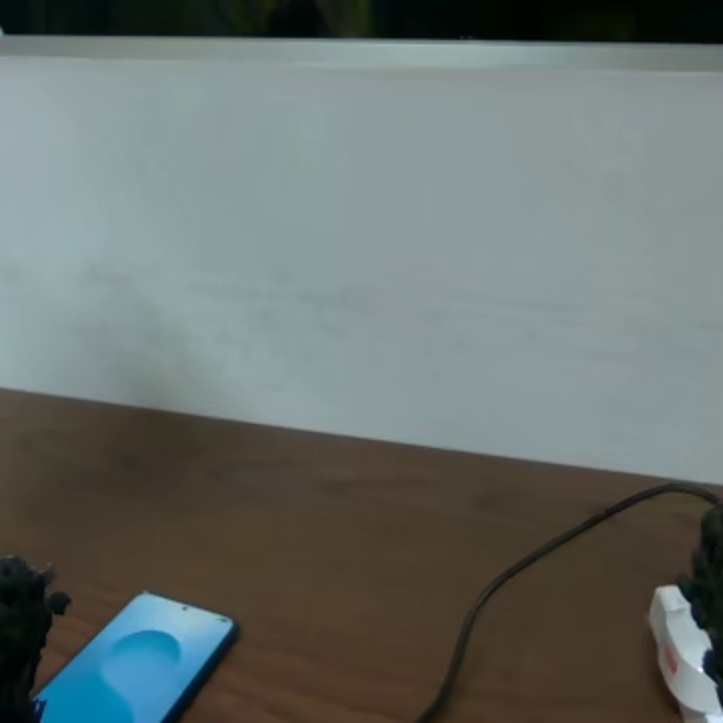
- fingertip-to-phone lateral offset (inches; positive means right): -4.5
- fingertip advance needed to reach the phone (inches): 6.9
